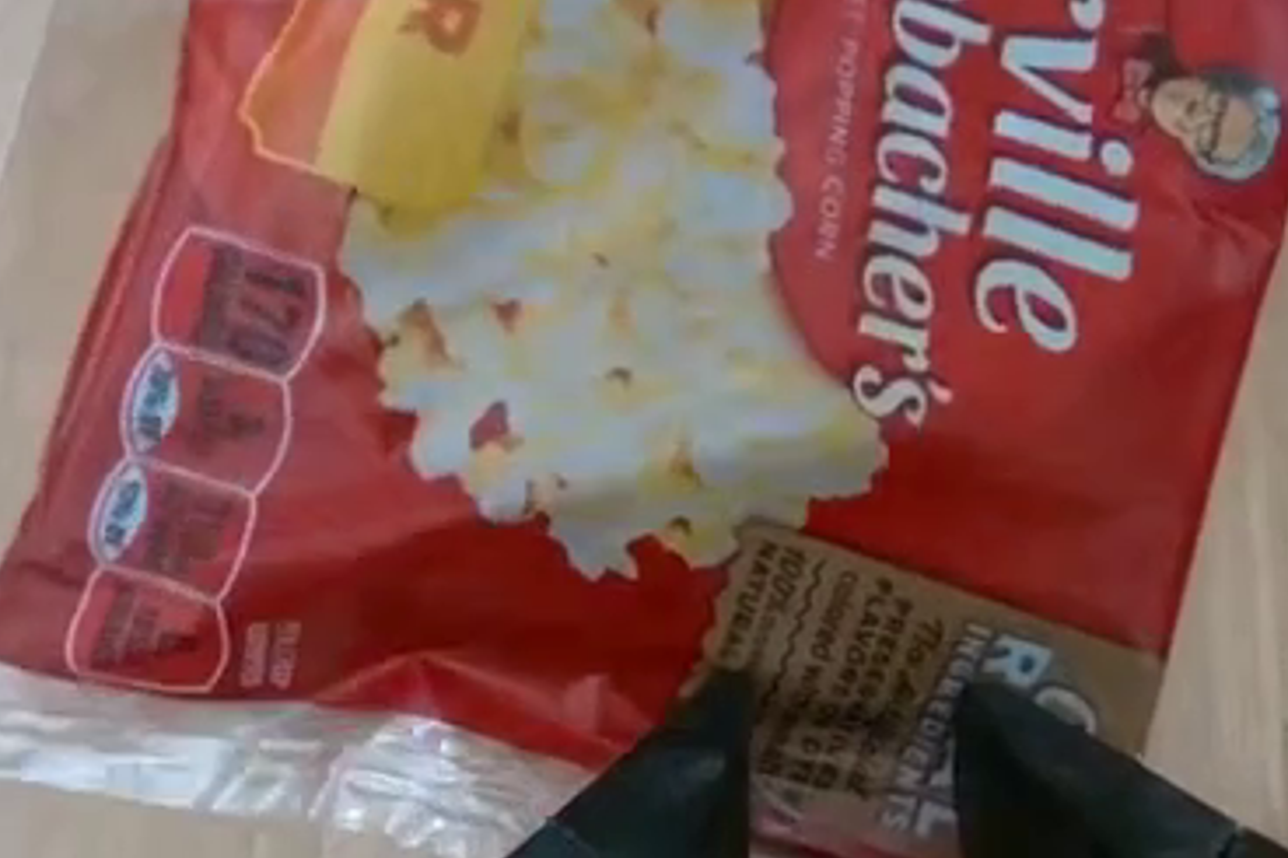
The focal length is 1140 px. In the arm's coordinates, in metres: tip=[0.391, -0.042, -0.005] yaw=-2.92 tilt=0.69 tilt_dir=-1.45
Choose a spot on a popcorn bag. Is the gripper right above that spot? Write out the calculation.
Popcorn bag: pixel (673, 316)
Where the gripper would land: (862, 751)
Offset right in the image ≈ -0.019 m
Offset up in the image ≈ 0.035 m
Image right, in the arm's axes = (cos(yaw), sin(yaw)) = (cos(-2.92), sin(-2.92)) = (-0.976, -0.220)
Image up, in the arm's axes = (-sin(yaw), cos(yaw)) = (0.220, -0.976)
Move = offset right · image right + offset up · image up = -0.019 · (-0.976, -0.220) + 0.035 · (0.220, -0.976) = (0.026, -0.030) m
New position = tip + move = (0.391, -0.042) + (0.026, -0.030) = (0.417, -0.072) m
Distance to move = √(0.026² + (-0.030)²) = 0.040 m
Lined up (within 0.02 m)? 0.040 ≥ 0.02, so no
